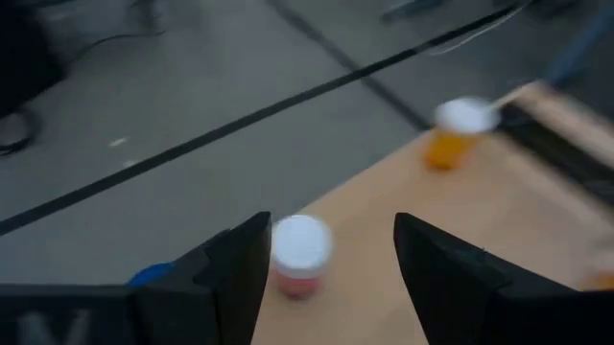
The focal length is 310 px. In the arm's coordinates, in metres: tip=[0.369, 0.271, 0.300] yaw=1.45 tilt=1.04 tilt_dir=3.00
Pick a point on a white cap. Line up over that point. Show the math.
White cap: at (301, 250)
Spot straight below the gripper: (314, 335)
Gap right in the image: about -0.012 m
Gap up in the image: about 0.032 m
Image right, in the arm's axes = (cos(yaw), sin(yaw)) = (cos(1.45), sin(1.45)) = (0.121, 0.993)
Image up, in the arm's axes = (-sin(yaw), cos(yaw)) = (-0.993, 0.121)
Move = gap right * image right + gap up * image up = -0.012 * (0.121, 0.993) + 0.032 * (-0.993, 0.121) = (-0.033, -0.008) m
Target = tip + move = (0.369, 0.271) + (-0.033, -0.008) = (0.336, 0.263) m
Distance to move = sqrt((-0.033)^2 + (-0.008)^2) = 0.034 m
Already lined up (within 0.02 m)? 0.034 >= 0.02, so no
